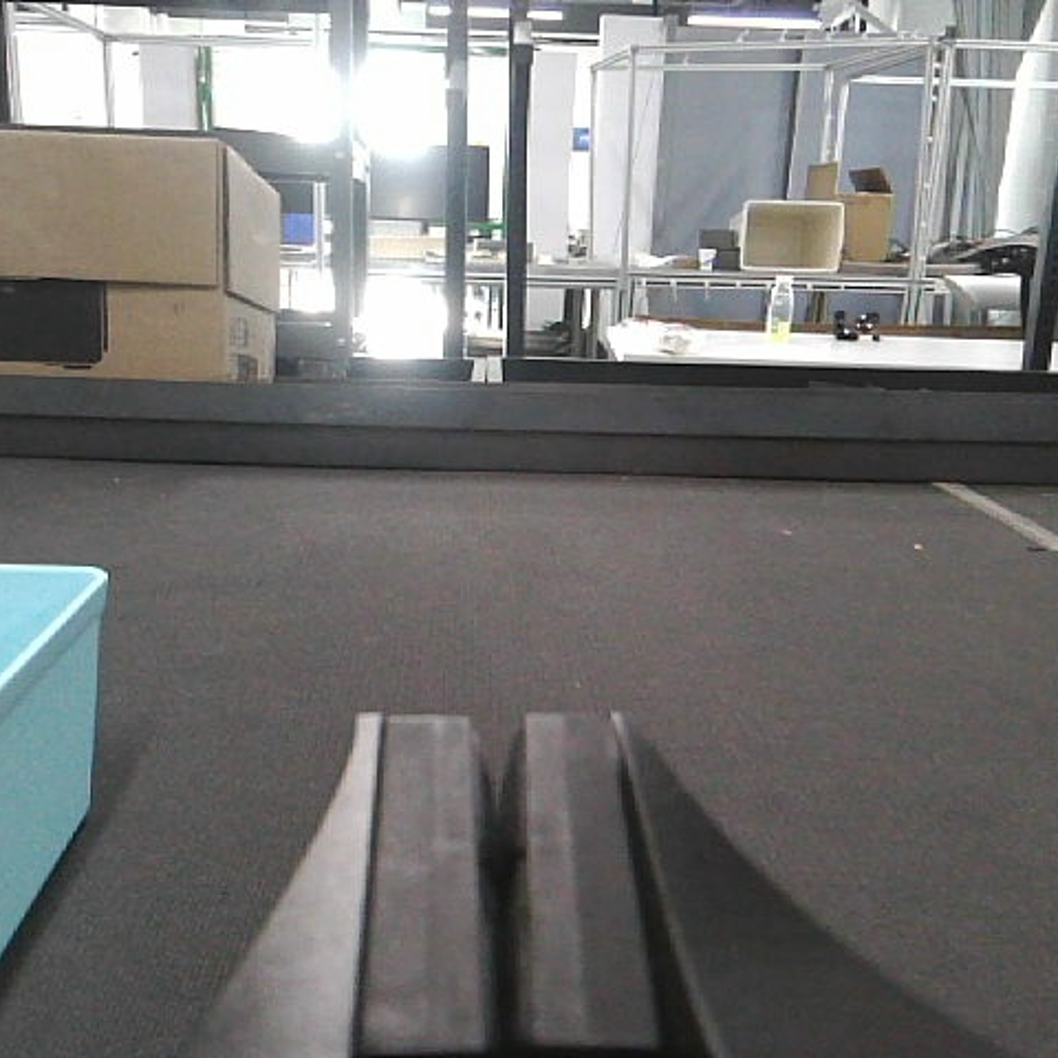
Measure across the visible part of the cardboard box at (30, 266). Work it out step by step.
Real size ~ 20.8 cm
Edges: (27, 371), (36, 131)
Apparent size = sqrt((36 - 27)**2 + (371 - 131)**2) = 240 px
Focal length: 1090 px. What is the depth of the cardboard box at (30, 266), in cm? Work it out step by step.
Distance from the camera = focal length * real size / apparent size = 1090 * 20.8 / 240 = 94.5 cm
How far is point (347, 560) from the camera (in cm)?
73.7
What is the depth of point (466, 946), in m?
0.08
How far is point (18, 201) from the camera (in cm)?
95.3
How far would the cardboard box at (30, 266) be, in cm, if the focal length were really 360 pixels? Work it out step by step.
Distance from the camera = focal length * real size / apparent size = 360 * 20.8 / 240 = 31.2 cm
